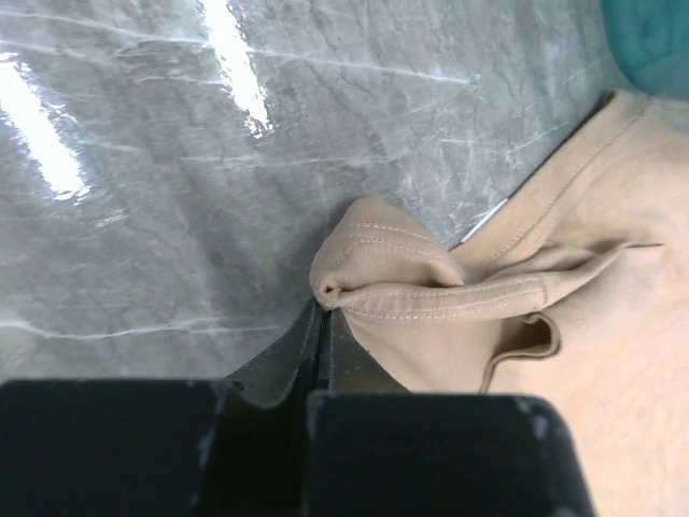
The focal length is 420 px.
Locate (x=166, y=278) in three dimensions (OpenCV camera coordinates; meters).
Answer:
(-0.066, 0.006, 0.158)

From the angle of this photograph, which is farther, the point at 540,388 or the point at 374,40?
the point at 540,388

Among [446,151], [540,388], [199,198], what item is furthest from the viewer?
[540,388]

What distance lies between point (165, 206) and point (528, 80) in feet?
0.528

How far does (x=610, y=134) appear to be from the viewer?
20.2cm

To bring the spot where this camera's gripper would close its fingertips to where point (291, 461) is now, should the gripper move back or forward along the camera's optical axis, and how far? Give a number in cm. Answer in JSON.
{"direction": "back", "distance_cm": 9.1}

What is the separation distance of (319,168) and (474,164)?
7.2 cm

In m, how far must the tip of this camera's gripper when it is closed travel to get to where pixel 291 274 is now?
0.032

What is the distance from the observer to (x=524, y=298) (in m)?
0.176

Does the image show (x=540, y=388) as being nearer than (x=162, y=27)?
No

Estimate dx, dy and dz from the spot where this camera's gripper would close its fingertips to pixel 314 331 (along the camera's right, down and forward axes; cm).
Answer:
(-0.2, 0.1, -3.7)

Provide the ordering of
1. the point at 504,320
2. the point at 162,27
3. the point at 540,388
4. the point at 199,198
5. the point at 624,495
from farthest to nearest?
the point at 624,495 → the point at 540,388 → the point at 504,320 → the point at 199,198 → the point at 162,27

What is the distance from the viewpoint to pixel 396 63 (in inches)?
6.39

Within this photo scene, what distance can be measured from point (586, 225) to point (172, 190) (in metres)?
0.196

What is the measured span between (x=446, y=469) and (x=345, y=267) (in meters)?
0.120

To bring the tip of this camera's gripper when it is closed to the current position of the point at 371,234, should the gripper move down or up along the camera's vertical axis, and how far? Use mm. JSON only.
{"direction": "up", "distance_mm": 27}

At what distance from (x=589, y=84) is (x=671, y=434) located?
28.1cm

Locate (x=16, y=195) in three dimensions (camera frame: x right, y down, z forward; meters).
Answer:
(-0.104, -0.021, 0.133)

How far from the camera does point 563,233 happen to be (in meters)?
0.212

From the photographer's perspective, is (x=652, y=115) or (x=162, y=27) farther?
(x=652, y=115)

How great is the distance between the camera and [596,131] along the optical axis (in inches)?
7.88

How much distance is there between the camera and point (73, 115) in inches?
5.20

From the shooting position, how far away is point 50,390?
3.3 cm

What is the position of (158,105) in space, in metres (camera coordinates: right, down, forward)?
(-0.061, -0.052, 0.139)

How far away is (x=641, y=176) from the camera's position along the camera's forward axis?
21.4 cm

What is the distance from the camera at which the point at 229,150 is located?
0.151 metres

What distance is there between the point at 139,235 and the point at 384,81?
0.356ft
